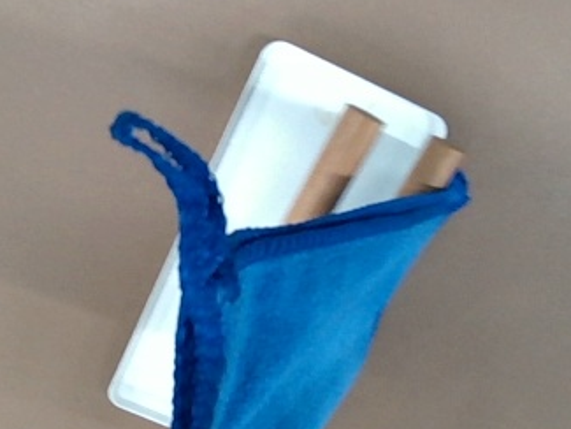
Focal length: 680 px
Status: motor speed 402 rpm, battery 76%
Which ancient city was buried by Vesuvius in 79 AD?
Pompeii
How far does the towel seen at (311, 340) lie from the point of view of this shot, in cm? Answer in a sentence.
The camera is 23.5 cm from the towel seen at (311, 340).
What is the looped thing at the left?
It's a dark blue hanging loop on the cloth.
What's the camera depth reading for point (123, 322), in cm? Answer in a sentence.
It's roughly 41.1 cm from the lens.
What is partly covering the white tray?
A blue cloth
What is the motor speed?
The motor speed is 402 rpm.
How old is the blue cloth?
I can't tell the cloth's age from a photo.
